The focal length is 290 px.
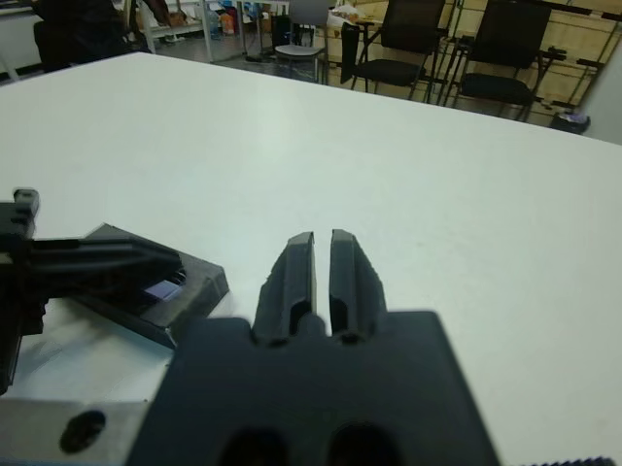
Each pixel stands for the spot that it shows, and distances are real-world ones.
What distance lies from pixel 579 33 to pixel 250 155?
3134 millimetres

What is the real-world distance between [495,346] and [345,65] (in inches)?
108.50

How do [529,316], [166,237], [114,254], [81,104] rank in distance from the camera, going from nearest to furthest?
[114,254] → [529,316] → [166,237] → [81,104]

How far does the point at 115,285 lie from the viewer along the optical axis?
0.171 metres

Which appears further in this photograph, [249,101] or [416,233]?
[249,101]

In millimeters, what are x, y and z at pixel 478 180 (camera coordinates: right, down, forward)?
(200, -88, 366)

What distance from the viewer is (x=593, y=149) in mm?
466

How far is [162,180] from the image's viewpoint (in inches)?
12.98

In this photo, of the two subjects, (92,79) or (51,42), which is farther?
(51,42)

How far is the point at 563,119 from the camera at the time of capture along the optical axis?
7.424 feet

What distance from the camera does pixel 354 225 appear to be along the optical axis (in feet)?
0.938

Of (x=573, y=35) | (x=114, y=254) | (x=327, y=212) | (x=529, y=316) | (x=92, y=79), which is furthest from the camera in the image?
(x=573, y=35)

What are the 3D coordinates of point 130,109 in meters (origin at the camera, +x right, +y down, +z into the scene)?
(-0.320, -0.236, 0.482)

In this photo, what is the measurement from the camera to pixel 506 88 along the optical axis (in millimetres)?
2161

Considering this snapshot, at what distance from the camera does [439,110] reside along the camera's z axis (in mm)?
560

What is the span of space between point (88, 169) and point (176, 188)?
0.120 meters

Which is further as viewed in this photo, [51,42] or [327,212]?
[51,42]

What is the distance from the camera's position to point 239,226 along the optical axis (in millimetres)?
276

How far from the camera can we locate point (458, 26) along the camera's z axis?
2403 millimetres

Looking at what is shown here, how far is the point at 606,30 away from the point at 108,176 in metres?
3.350

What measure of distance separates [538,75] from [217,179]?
290.5 cm

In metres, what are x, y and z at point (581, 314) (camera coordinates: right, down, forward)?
(0.202, 0.050, 0.220)

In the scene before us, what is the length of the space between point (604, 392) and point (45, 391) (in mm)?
338
